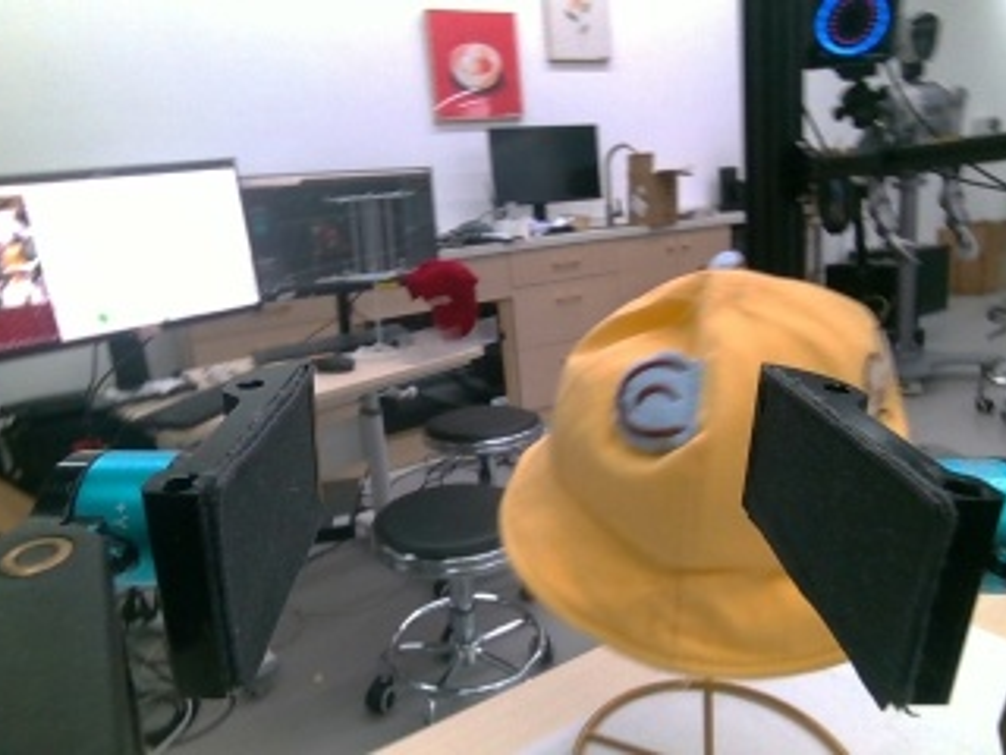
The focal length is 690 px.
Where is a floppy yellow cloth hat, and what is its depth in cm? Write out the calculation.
Position in the image: (636, 548)
Opposite edges: (648, 663), (756, 275)
Span in the image = √((756 - 648)² + (663 - 275)²) = 403 px
Real span ≈ 16.8 cm
Distance from the camera = focal length · real span / span in the image = 690 · 16.8 / 403 = 28.8 cm
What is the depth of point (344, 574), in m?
2.015
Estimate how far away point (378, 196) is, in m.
1.752
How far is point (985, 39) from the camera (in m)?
3.954
